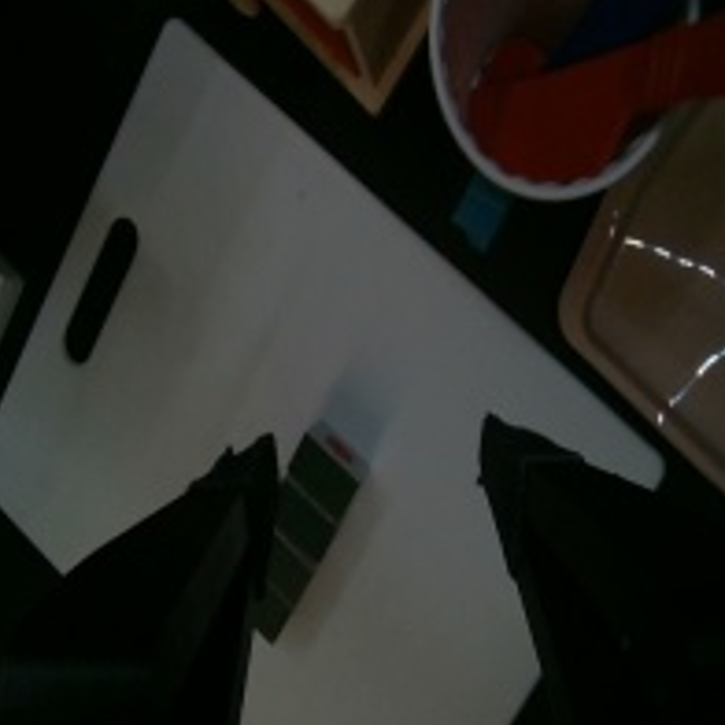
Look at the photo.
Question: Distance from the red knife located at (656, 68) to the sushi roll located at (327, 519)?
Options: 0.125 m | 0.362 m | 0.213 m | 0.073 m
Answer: 0.213 m

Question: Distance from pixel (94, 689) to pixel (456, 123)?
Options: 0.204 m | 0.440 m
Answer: 0.204 m

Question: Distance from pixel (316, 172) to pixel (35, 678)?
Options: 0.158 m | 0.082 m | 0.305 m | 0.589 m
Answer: 0.305 m

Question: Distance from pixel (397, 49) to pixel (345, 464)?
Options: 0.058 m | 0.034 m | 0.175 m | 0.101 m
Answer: 0.175 m

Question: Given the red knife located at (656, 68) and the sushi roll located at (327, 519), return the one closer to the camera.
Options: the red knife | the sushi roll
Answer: the red knife

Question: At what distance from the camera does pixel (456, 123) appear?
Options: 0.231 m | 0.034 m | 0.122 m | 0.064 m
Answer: 0.231 m

